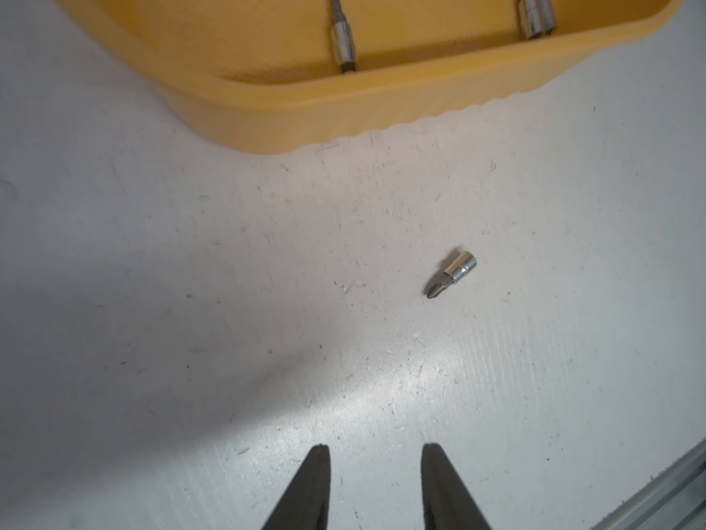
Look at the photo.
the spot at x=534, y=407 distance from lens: 19 centimetres.
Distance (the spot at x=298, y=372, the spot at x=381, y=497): 8 centimetres.
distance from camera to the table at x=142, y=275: 13 centimetres.
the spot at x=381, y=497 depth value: 16 centimetres.
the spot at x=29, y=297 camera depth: 11 centimetres.
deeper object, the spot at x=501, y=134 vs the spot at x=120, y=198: The spot at x=501, y=134.
